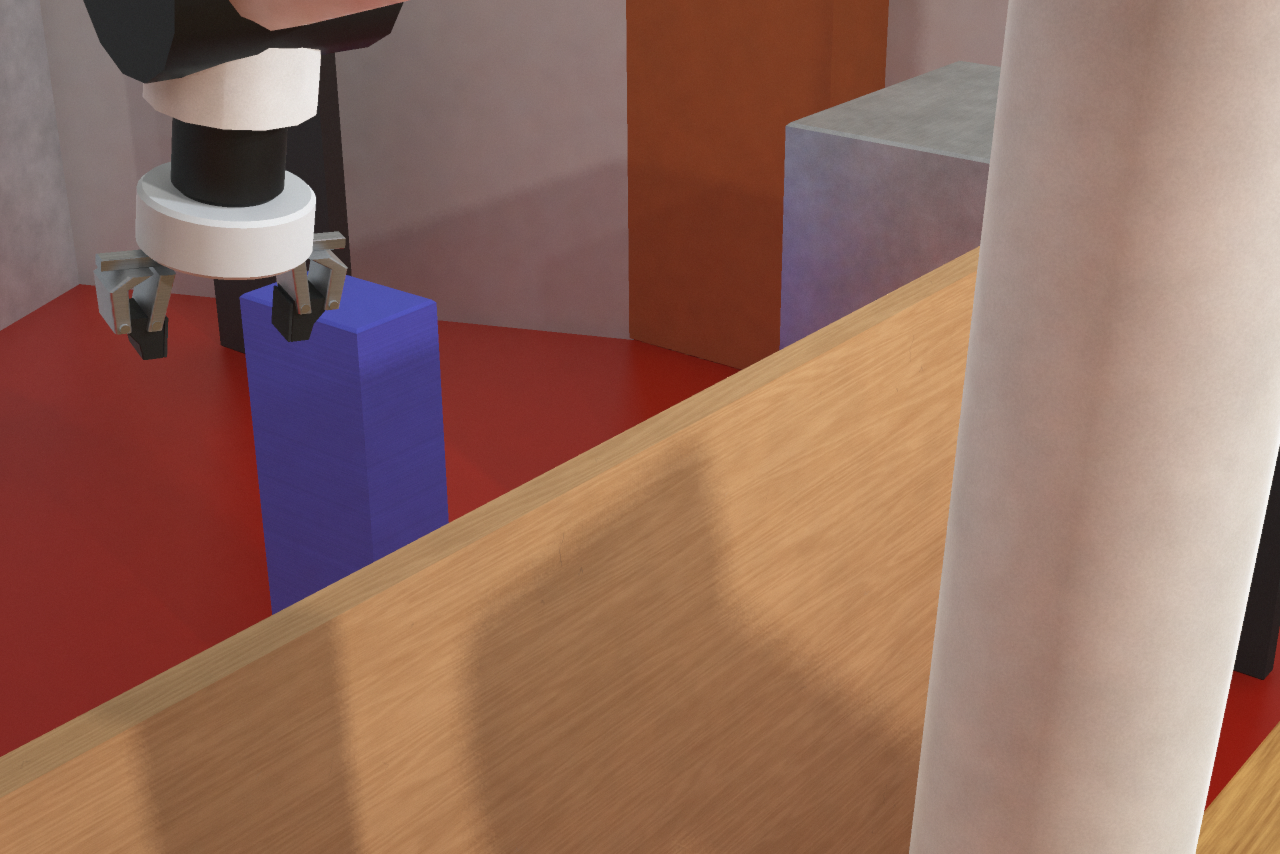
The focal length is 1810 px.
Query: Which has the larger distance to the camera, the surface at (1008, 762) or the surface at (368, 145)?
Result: surface at (368, 145)
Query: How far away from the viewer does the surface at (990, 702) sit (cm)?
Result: 46.5
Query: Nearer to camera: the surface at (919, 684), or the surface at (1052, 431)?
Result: surface at (1052, 431)
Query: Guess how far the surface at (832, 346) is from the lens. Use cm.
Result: 93.3
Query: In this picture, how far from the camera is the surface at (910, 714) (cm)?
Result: 112.1
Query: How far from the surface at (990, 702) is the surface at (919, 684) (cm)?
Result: 66.7
